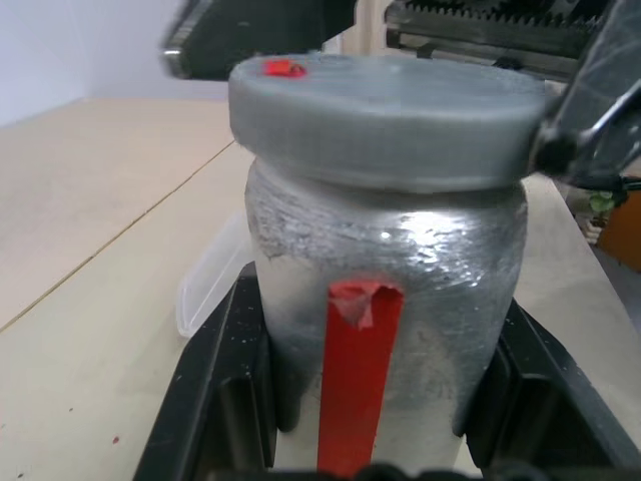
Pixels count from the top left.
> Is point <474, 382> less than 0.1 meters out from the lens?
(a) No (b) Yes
(b)
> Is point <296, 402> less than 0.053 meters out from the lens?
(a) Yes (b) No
(b)
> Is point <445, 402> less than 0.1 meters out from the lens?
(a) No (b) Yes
(b)
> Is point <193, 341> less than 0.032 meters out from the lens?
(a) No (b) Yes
(a)
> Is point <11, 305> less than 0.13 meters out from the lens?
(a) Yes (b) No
(b)
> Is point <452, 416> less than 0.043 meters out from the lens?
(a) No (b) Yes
(a)
